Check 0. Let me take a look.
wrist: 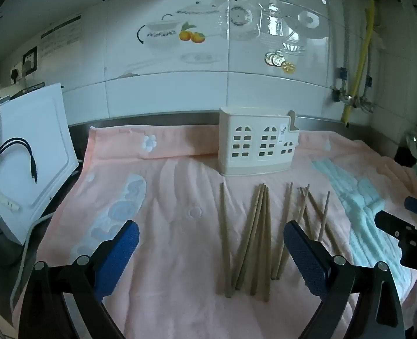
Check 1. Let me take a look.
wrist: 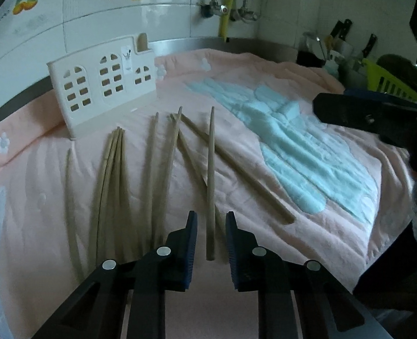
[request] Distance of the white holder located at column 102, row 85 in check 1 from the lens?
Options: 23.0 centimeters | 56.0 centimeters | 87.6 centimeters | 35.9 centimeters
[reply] 23.0 centimeters
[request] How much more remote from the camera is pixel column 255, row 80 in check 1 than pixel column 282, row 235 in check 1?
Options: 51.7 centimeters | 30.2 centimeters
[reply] 30.2 centimeters
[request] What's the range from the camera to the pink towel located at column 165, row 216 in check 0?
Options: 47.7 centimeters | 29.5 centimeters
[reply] 29.5 centimeters
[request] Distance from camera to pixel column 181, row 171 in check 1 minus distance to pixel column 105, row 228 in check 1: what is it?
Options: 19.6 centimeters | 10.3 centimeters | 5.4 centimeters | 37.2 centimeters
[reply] 5.4 centimeters
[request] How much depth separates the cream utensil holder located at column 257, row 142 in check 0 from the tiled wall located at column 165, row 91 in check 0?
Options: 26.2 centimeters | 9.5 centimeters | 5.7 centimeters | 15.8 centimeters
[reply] 5.7 centimeters
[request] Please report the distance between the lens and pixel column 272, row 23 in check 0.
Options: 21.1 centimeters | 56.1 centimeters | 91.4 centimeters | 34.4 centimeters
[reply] 34.4 centimeters
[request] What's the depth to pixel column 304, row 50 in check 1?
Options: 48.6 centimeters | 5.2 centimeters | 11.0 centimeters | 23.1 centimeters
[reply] 48.6 centimeters
